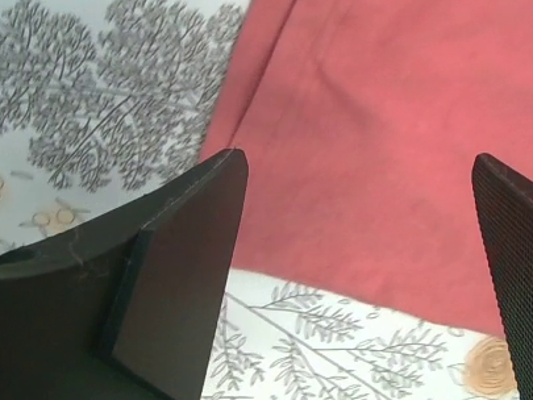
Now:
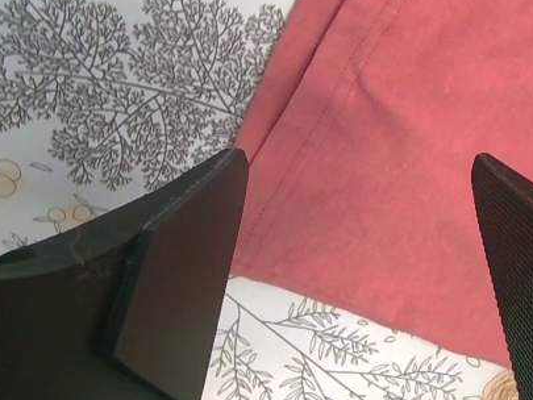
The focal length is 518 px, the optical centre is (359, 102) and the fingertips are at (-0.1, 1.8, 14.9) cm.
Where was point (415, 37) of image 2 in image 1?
[371, 25]
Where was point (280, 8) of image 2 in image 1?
[239, 7]
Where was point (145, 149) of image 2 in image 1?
[120, 151]
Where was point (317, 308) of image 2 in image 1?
[300, 291]
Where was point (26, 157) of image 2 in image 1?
[7, 166]
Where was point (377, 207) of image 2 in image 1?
[348, 191]
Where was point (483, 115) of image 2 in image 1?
[445, 95]
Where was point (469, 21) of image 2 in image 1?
[423, 6]
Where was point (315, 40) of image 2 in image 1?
[274, 35]
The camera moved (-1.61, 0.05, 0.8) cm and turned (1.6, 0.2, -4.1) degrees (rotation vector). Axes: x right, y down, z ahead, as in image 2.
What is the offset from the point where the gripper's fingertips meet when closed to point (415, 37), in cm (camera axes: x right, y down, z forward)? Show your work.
In image 1: (371, 25)
Lens distortion: small
Corrected for the turn = (371, 25) rotated by (-1.6, -0.2, 4.1) degrees = (374, 41)
Parallax in x = 374 − 415 = -41 px
Pixels from centre = 374 − 359 = 15 px
Depth = (focal length × move right − pixels from centre × move ahead) ÷ parallax = (518 × (-1.61) − 15 × 0.8) ÷ (-41) = (-833.98 − 12) ÷ (-41) = -845.98 ÷ (-41) = 20.6 cm
Right of the camera = (x − centre x) × depth ÷ focal length = (415 − 359) × 20.6 ÷ 518 = 2.2 cm
Down from the camera = (y − centre y) × depth ÷ focal length = (37 − 102) × 20.6 ÷ 518 = -2.6 cm
Offset = (right, down, depth) − fingertips = (2.2, -2.6, 20.6) − (-0.1, 1.8, 14.9) = (2.3, -4.4, 5.7) cm
Between the fingers? no
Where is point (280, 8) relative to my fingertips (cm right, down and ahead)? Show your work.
In image 1: (239, 7)
Lens distortion: small
Corrected for the turn = (239, 7) rotated by (-1.6, -0.2, 4.1) degrees = (244, 13)
Parallax in x = 244 − 280 = -36 px
Pixels from centre = 244 − 359 = -115 px
Depth = (focal length × move right − pixels from centre × move ahead) ÷ parallax = (518 × (-1.61) − (-115) × 0.8) ÷ (-36) = (-833.98 − (-92)) ÷ (-36) = -741.98 ÷ (-36) = 20.6 cm
Right of the camera = (x − centre x) × depth ÷ focal length = (280 − 359) × 20.6 ÷ 518 = -3.1 cm
Down from the camera = (y − centre y) × depth ÷ focal length = (8 − 102) × 20.6 ÷ 518 = -3.7 cm
Offset = (right, down, depth) − fingertips = (-3.1, -3.7, 20.6) − (-0.1, 1.8, 14.9) = (-3.0, -5.5, 5.7) cm
Between the fingers? no
